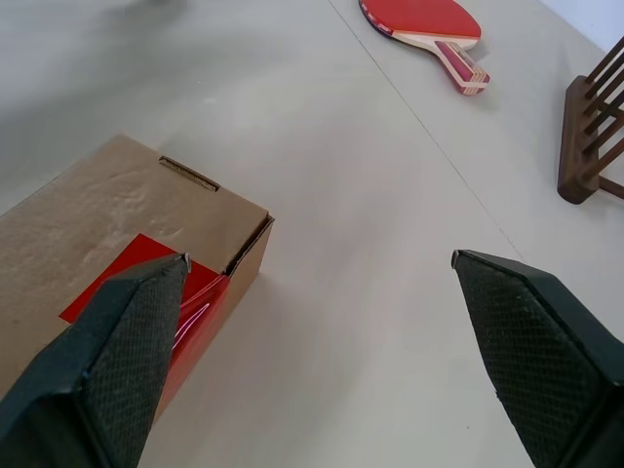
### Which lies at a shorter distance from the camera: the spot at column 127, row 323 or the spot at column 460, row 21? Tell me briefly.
The nearer one is the spot at column 127, row 323.

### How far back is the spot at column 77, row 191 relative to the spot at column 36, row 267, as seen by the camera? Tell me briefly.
Just about 0.021 m.

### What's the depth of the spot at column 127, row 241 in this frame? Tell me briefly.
The depth is 0.149 m.

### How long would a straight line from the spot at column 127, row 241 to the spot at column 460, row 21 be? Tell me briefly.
Somewhere around 0.479 m.

